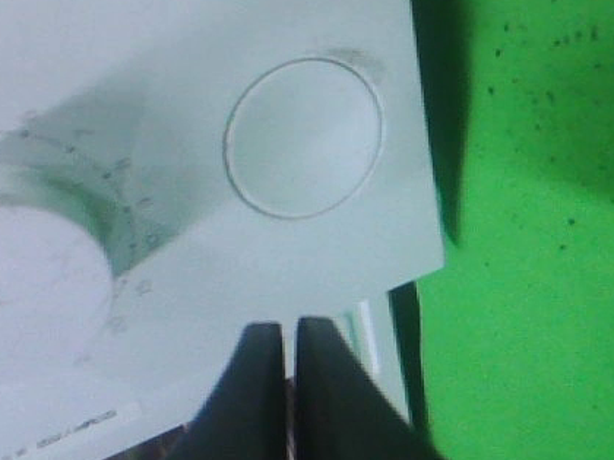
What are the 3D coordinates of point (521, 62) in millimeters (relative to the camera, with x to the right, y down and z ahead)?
(42, -33, 145)

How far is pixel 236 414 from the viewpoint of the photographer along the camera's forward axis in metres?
0.089

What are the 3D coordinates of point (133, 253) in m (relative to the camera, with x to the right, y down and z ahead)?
(-0.036, 0.005, 0.151)

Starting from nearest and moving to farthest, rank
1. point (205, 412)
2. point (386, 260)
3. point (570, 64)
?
point (205, 412)
point (570, 64)
point (386, 260)

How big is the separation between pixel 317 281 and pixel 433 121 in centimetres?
4.8

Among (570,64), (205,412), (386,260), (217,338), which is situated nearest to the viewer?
(205,412)

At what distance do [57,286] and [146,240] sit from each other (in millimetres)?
24

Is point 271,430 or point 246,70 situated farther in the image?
point 246,70

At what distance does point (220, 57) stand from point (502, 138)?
6.4 centimetres

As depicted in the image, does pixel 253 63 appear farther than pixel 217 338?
Yes

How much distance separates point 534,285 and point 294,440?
7.6 cm

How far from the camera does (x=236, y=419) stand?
8.8cm

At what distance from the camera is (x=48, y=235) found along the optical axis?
0.414 ft

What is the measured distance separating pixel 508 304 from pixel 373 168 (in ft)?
0.161

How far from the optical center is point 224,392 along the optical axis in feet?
0.307

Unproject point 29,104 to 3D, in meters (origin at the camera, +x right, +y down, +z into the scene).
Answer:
(-0.050, -0.023, 0.129)

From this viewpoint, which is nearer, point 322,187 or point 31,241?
point 31,241

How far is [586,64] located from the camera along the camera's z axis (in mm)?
130

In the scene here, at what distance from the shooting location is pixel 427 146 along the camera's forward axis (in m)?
0.167

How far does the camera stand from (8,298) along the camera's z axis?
12.9 cm

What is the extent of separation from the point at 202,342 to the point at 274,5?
0.078m

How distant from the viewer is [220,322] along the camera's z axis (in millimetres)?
168

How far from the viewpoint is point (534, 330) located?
17.5 centimetres
